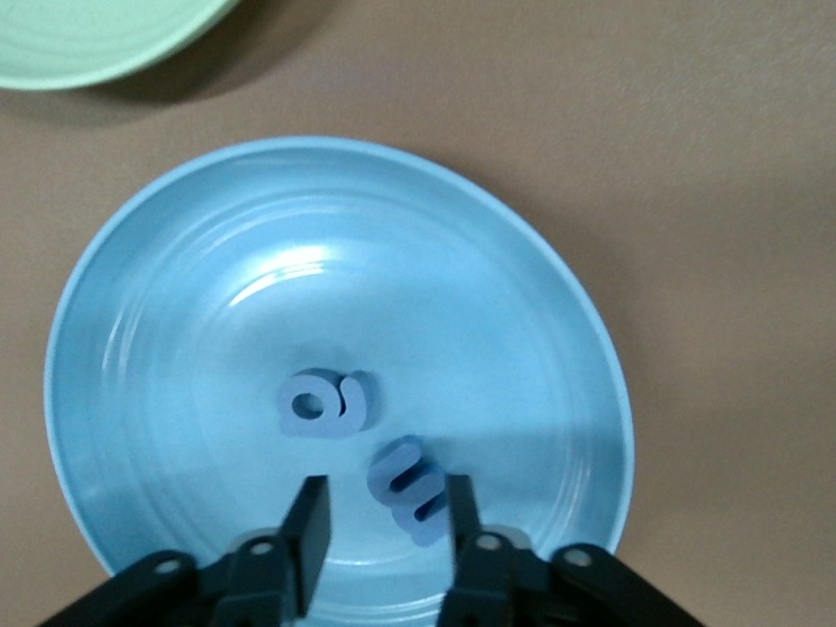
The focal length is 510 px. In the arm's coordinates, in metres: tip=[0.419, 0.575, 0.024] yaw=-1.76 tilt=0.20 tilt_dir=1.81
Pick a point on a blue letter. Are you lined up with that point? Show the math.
Blue letter: pixel (408, 490)
Going straight down, the gripper lands at: (400, 467)
Error right in the picture ≈ 0.003 m
Error up in the picture ≈ -0.009 m
Picture right, in the arm's axes = (cos(yaw), sin(yaw)) = (cos(-1.76), sin(-1.76)) = (-0.188, -0.982)
Picture up, in the arm's axes = (-sin(yaw), cos(yaw)) = (0.982, -0.188)
Move = error right × picture right + error up × picture up = 0.003 × (-0.188, -0.982) + (-0.009) × (0.982, -0.188) = (-0.009, -0.001) m
New position = tip + move = (0.419, 0.575) + (-0.009, -0.001) = (0.410, 0.574) m
Distance to move = √((-0.009)² + (-0.001)²) = 0.009 m
Lined up (within 0.02 m)? 0.009 < 0.02, so yes
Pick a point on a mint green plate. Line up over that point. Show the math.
Mint green plate: pixel (92, 32)
Going straight down, the gripper lands at: (400, 467)
Error right in the picture ≈ -0.102 m
Error up in the picture ≈ 0.153 m
Picture right, in the arm's axes = (cos(yaw), sin(yaw)) = (cos(-1.76), sin(-1.76)) = (-0.188, -0.982)
Picture up, in the arm's axes = (-sin(yaw), cos(yaw)) = (0.982, -0.188)
Move = error right × picture right + error up × picture up = -0.102 × (-0.188, -0.982) + 0.153 × (0.982, -0.188) = (0.169, 0.071) m
New position = tip + move = (0.419, 0.575) + (0.169, 0.071) = (0.588, 0.646) m
Distance to move = √(0.169² + 0.071²) = 0.183 m
Already lined up (within 0.02 m)? 0.183 ≥ 0.02, so no
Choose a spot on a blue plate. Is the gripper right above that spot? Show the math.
Blue plate: pixel (431, 261)
Going straight down, the gripper lands at: (400, 467)
Error right in the picture ≈ 0.011 m
Error up in the picture ≈ 0.074 m
Picture right, in the arm's axes = (cos(yaw), sin(yaw)) = (cos(-1.76), sin(-1.76)) = (-0.188, -0.982)
Picture up, in the arm's axes = (-sin(yaw), cos(yaw)) = (0.982, -0.188)
Move = error right × picture right + error up × picture up = 0.011 × (-0.188, -0.982) + 0.074 × (0.982, -0.188) = (0.071, -0.025) m
New position = tip + move = (0.419, 0.575) + (0.071, -0.025) = (0.490, 0.550) m
Distance to move = √(0.071² + (-0.025)²) = 0.075 m
Lined up (within 0.02 m)? 0.075 ≥ 0.02, so no
